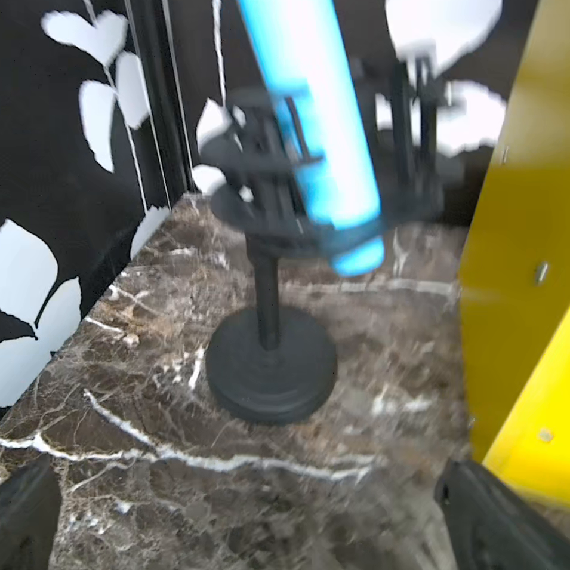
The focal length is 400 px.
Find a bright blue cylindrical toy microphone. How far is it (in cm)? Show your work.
Position in the image: (307, 91)
Edge pixels: (262, 71), (344, 47)
Apparent size = √((344 − 262)² + (71 − 47)²) = 85 px
Physical size ≈ 3.2 cm
Depth = focal length × physical size ÷ apparent size = 400 × 3.2 ÷ 85 = 15.1 cm
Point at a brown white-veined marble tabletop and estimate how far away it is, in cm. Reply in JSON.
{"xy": [157, 463], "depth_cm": 28.0}
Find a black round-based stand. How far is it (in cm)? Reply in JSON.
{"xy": [271, 369], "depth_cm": 31.0}
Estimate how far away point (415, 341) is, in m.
0.34
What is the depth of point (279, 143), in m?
0.14
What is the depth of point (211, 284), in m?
0.41
